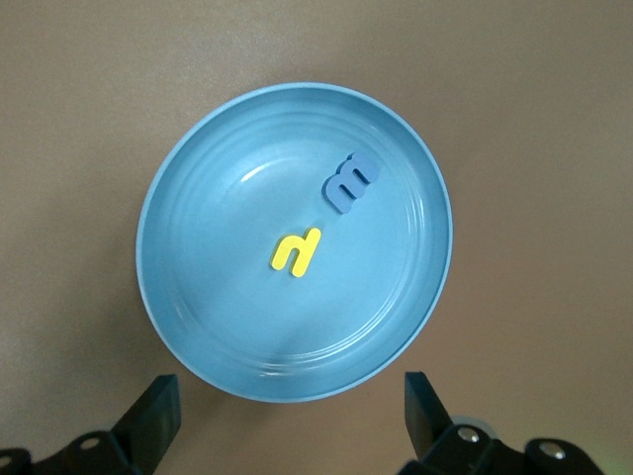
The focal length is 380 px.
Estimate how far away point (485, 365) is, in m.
0.325
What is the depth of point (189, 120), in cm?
21.8
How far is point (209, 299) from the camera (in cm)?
23.7
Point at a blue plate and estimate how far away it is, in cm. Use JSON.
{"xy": [237, 297], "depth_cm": 24.3}
